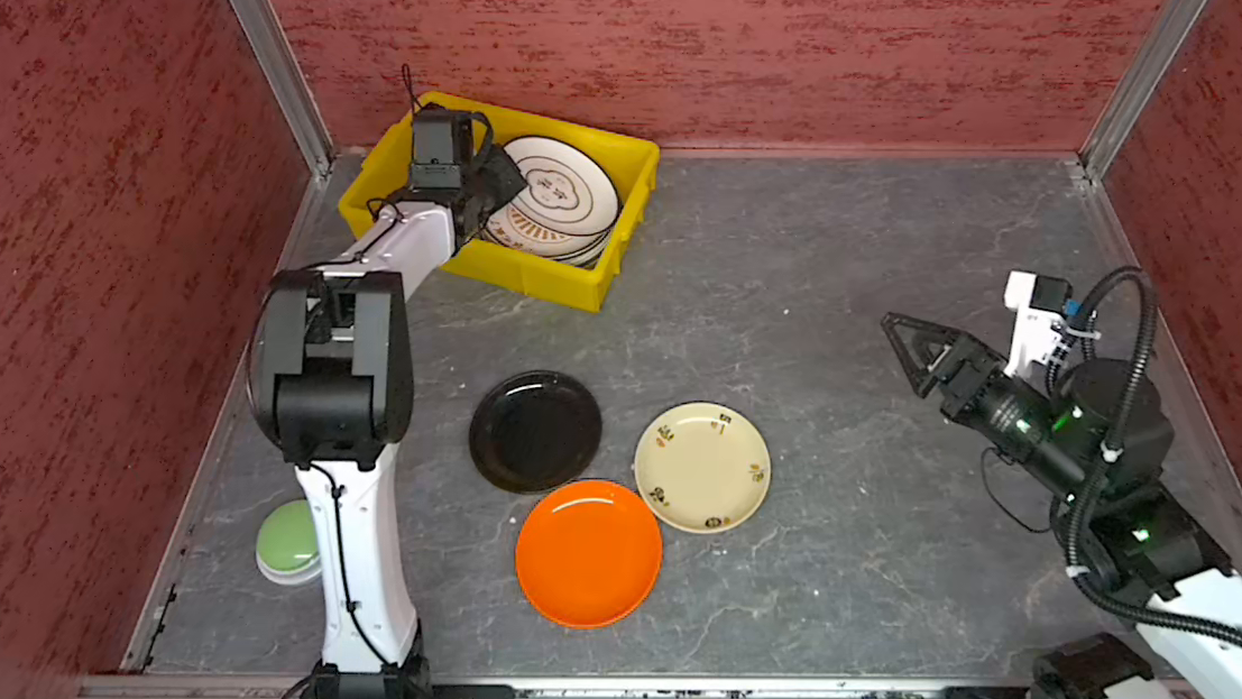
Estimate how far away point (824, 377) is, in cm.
100.6
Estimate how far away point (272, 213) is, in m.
1.152
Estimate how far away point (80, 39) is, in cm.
77.2
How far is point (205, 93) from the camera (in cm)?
99.0
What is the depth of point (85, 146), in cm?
78.1
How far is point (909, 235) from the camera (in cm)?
116.0
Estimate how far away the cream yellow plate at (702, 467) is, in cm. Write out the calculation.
Physical size ≈ 15.3 cm
Endpoints: (702, 399), (702, 535)
Apparent size = 535 - 399 = 136 px
Focal length ≈ 810 px
Distance from the camera = focal length × physical size / apparent size = 810 × 15.3 / 136 = 91.1 cm
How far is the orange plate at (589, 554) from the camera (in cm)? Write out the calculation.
Physical size ≈ 15.6 cm
Endpoints: (536, 502), (642, 607)
Apparent size = √((642 - 536)² + (607 - 502)²) = 149 px
Distance from the camera = focal length × physical size / apparent size = 810 × 15.6 / 149 = 84.8 cm
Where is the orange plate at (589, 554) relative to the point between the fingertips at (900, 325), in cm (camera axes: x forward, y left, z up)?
9.6, 29.8, -25.0
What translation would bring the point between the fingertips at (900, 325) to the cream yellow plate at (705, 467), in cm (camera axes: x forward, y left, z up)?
16.4, 17.4, -17.9
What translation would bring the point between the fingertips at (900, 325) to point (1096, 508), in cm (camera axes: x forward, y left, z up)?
-17.3, -9.1, -11.0
